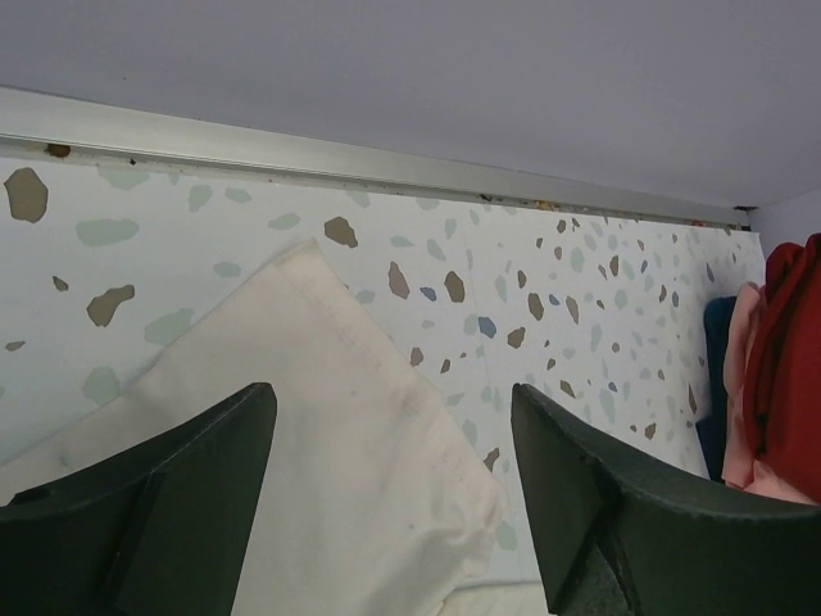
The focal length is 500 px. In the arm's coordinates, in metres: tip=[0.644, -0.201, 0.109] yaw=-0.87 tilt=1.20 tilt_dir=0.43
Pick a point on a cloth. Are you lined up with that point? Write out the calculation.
Cloth: pixel (380, 512)
Spot straight below the gripper: (280, 412)
Offset right in the picture ≈ 0.054 m
Offset up in the picture ≈ -0.045 m
Picture right, in the arm's axes = (cos(yaw), sin(yaw)) = (cos(-0.87), sin(-0.87)) = (0.645, -0.764)
Picture up, in the arm's axes = (-sin(yaw), cos(yaw)) = (0.764, 0.645)
Move = offset right × picture right + offset up × picture up = 0.054 × (0.645, -0.764) + (-0.045) × (0.764, 0.645) = (0.000, -0.070) m
Target = tip + move = (0.644, -0.201) + (0.000, -0.070) = (0.644, -0.271) m
Length of the move = √(0.000² + (-0.070)²) = 0.070 m
Lined up (within 0.02 m)? 0.070 ≥ 0.02, so no
